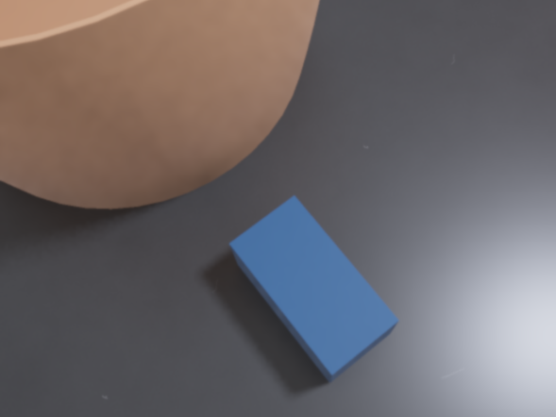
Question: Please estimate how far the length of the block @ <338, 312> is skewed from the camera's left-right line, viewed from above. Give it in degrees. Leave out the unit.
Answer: 53

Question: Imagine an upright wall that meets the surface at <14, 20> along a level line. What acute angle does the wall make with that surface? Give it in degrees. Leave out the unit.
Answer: 90

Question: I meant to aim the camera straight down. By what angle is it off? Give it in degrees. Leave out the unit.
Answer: 20

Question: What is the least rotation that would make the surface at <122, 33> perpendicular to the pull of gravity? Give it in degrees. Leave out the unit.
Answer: 88

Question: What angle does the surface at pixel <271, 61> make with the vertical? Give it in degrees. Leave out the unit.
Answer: 6

